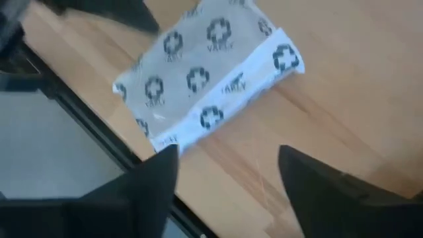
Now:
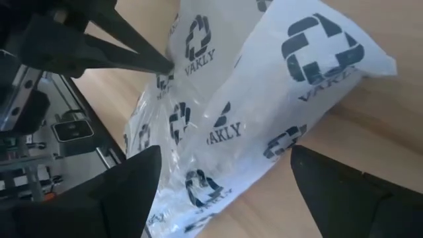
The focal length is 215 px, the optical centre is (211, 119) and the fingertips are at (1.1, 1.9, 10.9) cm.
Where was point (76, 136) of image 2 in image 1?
[19, 71]
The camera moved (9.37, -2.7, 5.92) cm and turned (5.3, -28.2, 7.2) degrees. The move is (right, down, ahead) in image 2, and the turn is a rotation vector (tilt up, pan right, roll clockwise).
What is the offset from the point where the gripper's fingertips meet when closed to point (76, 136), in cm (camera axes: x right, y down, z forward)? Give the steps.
Match in image 1: (19, 71)
Lens distortion: small
Corrected for the turn = (19, 71) rotated by (-5.3, 28.2, -7.2) degrees = (158, 113)
Shift in x = 158 − 76 = 82 px
Pixels from centre = 158 − 211 = -53 px
Depth = (focal length × move right − pixels from centre × move ahead) ÷ shift = (215 × 9.37 − (-53) × 5.92) ÷ 82 = (2014.55 − (-313.76)) ÷ 82 = 2328.31 ÷ 82 = 28.4 cm
Right of the camera = (x − centre x) × depth ÷ focal length = (76 − 211) × 28.4 ÷ 215 = -17.8 cm
Down from the camera = (y − centre y) × depth ÷ focal length = (136 − 119) × 28.4 ÷ 215 = 2.2 cm
From the fingertips = (right, down, depth) − fingertips = (-17.8, 2.2, 28.4) − (1.1, 1.9, 10.9) = (-18.9, 0.3, 17.5) cm
If I closed now, would that point be between the fingertips? no
